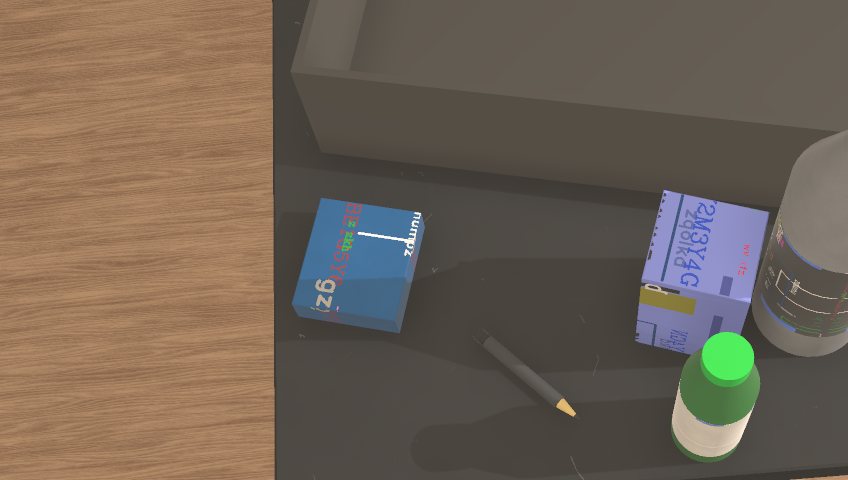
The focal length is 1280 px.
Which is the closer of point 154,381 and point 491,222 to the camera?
point 491,222

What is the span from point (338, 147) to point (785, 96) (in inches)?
13.73

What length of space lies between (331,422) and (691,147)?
12.70 inches

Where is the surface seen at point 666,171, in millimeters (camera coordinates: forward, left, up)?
(935, -177, 50)

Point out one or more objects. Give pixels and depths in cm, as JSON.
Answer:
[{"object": "box", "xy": [698, 271], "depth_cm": 81.1}]

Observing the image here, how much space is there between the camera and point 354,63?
1044 mm

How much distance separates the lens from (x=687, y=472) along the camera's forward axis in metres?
0.88

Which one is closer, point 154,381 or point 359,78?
point 359,78

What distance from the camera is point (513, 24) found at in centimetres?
104.2

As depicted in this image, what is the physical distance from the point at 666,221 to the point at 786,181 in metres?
0.14

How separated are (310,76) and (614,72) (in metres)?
0.26

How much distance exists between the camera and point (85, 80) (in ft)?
6.55

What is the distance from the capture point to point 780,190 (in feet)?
3.04

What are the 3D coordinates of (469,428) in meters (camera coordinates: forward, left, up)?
(0.908, -0.032, -0.134)

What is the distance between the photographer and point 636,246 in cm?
95.2

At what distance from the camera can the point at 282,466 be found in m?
0.91

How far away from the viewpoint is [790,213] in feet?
2.49

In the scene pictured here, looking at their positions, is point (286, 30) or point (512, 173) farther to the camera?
point (286, 30)
